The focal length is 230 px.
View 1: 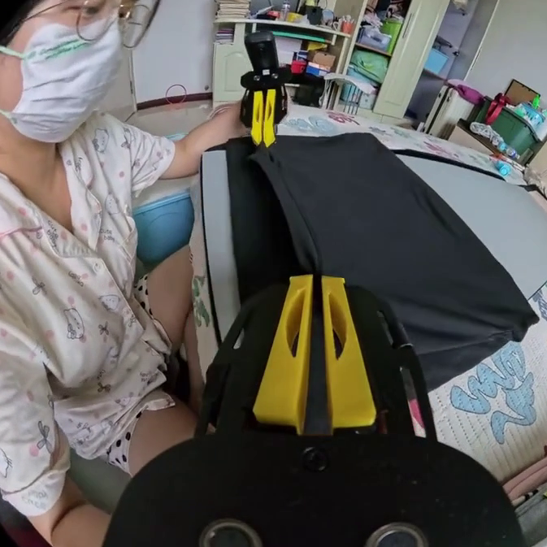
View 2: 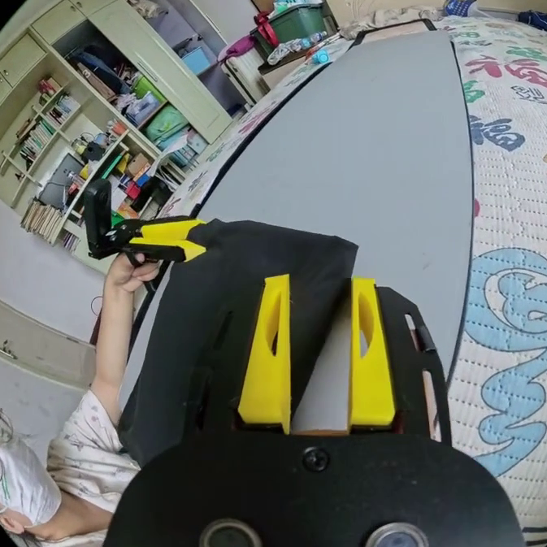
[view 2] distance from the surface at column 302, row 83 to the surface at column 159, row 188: 72.7 inches.
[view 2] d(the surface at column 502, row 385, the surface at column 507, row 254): 3.9 inches.
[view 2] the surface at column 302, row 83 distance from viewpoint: 24.7 inches.
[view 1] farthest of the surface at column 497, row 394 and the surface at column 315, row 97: The surface at column 315, row 97.
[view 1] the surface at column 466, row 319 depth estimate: 7.9 inches.
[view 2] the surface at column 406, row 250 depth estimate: 6.5 inches.
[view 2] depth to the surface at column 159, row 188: 80.1 inches.
